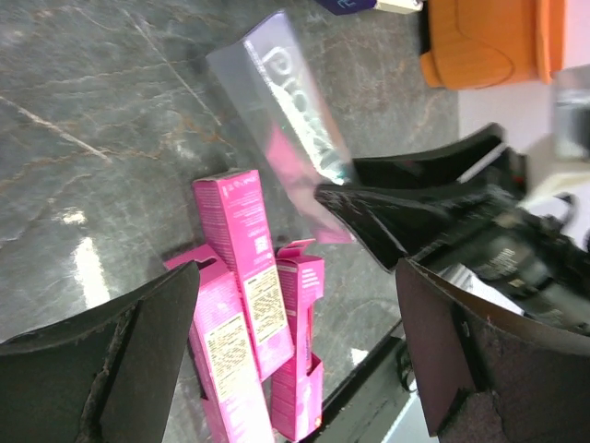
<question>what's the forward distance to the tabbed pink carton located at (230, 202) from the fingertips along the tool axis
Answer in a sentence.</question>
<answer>Ignoring sideways offset, the tabbed pink carton located at (230, 202) is ahead of the fingertips along the approach axis by 8.7 cm.</answer>
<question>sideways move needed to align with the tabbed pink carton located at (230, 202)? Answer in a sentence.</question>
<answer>The TCP must translate sideways to align with the tabbed pink carton located at (230, 202), by 4.5 cm left.</answer>
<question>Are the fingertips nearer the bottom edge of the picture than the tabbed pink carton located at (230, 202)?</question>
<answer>Yes.</answer>
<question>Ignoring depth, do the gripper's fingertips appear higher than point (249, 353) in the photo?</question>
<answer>Yes.</answer>
